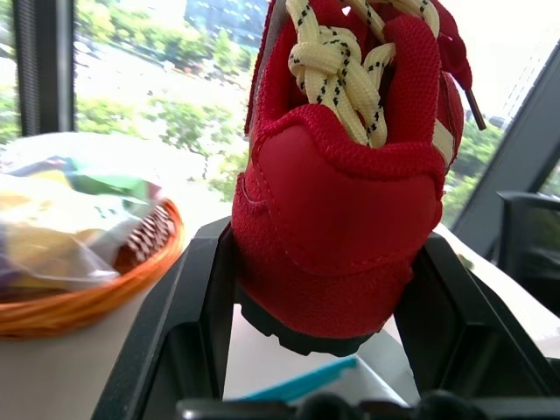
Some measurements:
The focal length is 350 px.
> The surface at 60,64 and the surface at 38,79: distance? Use cm. Number only.
4.6
> Camera distance of the surface at 135,272? Use cm. Number only.
30.7
> Please report the distance between the lens and the surface at 60,64. Use cm. Number only.
59.7
> How far does the surface at 486,298 lie from the point of view of this shot? Use cm. Number only.
6.8
> between the surface at 38,79 and the surface at 297,311 which is further from camera
surface at 38,79
> Going by depth from the camera, is the surface at 104,228 the nearer one relative to the surface at 344,156? (Y/N)
N.
